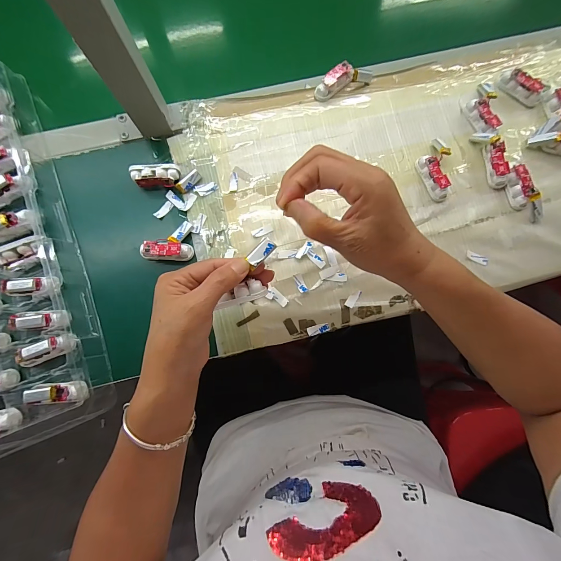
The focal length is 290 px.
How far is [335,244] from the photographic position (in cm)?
22.1

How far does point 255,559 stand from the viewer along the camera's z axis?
0.729 feet

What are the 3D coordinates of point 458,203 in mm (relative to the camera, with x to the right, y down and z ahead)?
(230, -100, 372)

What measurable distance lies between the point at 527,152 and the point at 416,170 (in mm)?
162

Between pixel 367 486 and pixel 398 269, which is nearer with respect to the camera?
pixel 398 269

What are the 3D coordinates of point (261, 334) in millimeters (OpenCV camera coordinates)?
(-23, 64, 342)

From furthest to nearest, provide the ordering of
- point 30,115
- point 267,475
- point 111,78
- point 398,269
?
1. point 30,115
2. point 267,475
3. point 111,78
4. point 398,269

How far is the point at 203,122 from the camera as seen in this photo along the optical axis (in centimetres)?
38.4

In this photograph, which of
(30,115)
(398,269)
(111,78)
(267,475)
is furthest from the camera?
(30,115)

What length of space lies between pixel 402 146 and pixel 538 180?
0.186 metres

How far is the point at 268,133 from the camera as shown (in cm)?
38.5

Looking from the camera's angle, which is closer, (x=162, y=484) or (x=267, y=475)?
(x=162, y=484)

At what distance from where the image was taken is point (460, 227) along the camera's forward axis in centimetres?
36.4

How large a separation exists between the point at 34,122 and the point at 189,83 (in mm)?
425

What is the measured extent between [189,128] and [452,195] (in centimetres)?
35.8

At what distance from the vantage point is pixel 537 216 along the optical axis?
1.184 feet

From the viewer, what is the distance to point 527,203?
0.361 metres

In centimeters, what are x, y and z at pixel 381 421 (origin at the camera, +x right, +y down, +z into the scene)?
(13.7, 19.2, 39.1)

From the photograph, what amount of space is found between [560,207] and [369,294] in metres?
0.276

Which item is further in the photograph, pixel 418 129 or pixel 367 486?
pixel 418 129

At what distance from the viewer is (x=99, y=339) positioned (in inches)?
13.18

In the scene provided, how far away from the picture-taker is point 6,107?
0.370 metres

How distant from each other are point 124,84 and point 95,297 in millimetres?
240
